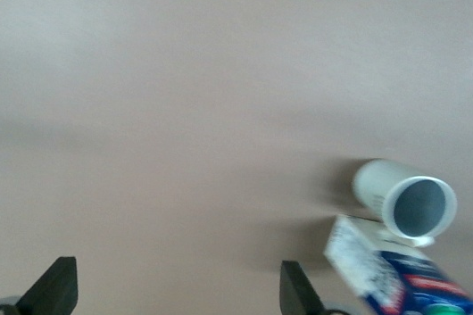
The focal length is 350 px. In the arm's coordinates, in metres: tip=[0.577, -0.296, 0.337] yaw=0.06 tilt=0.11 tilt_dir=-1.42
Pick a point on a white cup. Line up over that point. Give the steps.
White cup: pixel (415, 204)
Where the gripper would land: (191, 144)
Gap right in the image ≈ 0.307 m
Gap up in the image ≈ -0.084 m
Image right, in the arm's axes = (cos(yaw), sin(yaw)) = (cos(0.06), sin(0.06)) = (0.998, 0.060)
Image up, in the arm's axes = (-sin(yaw), cos(yaw)) = (-0.060, 0.998)
Move = gap right × image right + gap up × image up = 0.307 × (0.998, 0.060) + (-0.084) × (-0.060, 0.998) = (0.311, -0.065) m
New position = tip + move = (0.577, -0.296) + (0.311, -0.065) = (0.888, -0.361) m
Distance to move = √(0.311² + (-0.065)²) = 0.318 m
Lined up before moving (within 0.02 m)? 0.318 ≥ 0.02, so no
